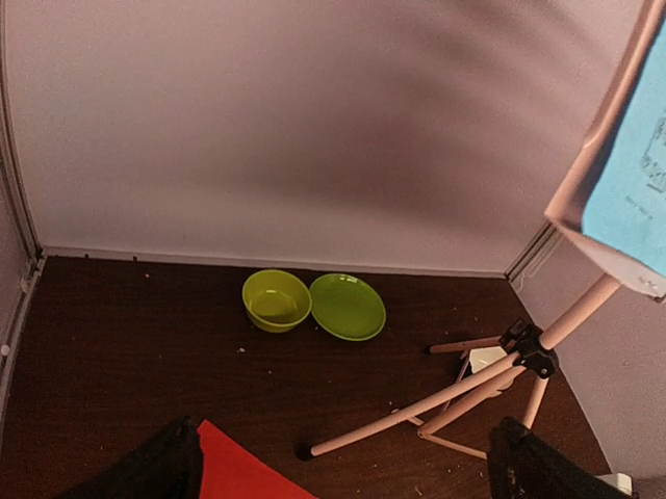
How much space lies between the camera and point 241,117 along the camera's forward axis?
46.5 cm

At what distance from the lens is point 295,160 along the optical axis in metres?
0.542

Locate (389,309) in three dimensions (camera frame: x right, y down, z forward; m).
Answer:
(0.094, 0.097, 0.689)

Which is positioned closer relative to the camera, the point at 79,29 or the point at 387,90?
the point at 79,29

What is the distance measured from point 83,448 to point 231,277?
0.381 metres

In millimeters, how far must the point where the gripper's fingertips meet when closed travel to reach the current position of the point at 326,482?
402

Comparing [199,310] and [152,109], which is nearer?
[152,109]

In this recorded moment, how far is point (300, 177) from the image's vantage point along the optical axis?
22.31 inches

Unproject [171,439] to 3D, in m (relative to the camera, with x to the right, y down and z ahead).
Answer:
(-0.045, 0.047, 0.076)

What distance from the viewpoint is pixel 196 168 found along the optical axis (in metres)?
0.501

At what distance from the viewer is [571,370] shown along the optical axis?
29.94 inches

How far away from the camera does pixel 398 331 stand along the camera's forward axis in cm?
65.5

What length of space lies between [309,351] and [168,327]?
0.756 feet

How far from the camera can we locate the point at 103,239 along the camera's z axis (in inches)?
20.87

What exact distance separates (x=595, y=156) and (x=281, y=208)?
541 millimetres

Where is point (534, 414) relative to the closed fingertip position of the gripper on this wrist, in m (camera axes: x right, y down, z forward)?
(0.218, 0.122, 0.239)

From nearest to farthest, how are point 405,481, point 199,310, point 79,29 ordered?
point 79,29 < point 405,481 < point 199,310

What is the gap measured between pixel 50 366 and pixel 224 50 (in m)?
0.500

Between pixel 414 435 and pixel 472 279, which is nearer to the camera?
pixel 414 435

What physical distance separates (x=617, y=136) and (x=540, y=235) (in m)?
0.902

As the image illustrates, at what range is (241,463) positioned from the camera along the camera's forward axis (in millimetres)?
390

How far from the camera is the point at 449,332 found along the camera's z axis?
2.295 ft

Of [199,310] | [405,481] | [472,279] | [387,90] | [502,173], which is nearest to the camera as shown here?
[405,481]

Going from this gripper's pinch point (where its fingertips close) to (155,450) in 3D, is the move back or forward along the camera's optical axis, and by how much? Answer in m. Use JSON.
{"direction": "back", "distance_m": 0.024}

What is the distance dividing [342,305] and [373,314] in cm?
5.9

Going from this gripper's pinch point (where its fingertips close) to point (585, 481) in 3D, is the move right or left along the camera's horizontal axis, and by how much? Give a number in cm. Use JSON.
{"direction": "right", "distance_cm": 5.1}

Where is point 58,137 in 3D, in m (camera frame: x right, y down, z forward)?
(-0.420, -0.182, 0.380)
